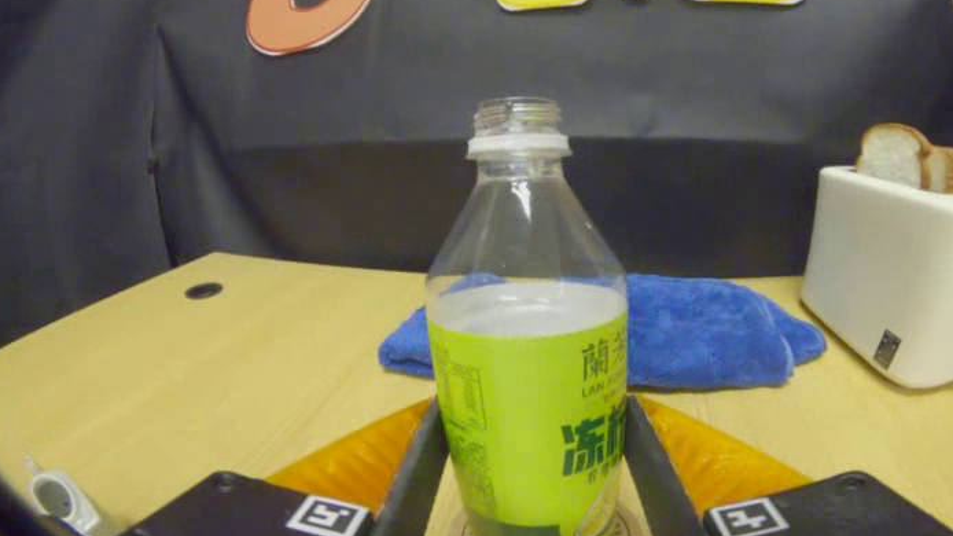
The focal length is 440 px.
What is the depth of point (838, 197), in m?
0.333
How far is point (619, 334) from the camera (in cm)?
11.5
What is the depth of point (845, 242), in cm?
32.2
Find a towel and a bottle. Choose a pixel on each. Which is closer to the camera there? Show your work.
Towel: at (718, 338), depth ~ 30.2 cm
Bottle: at (529, 304), depth ~ 10.5 cm
Comparison: 10.5 < 30.2
Closer to the camera: bottle
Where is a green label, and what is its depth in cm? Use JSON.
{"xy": [529, 389], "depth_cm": 10.1}
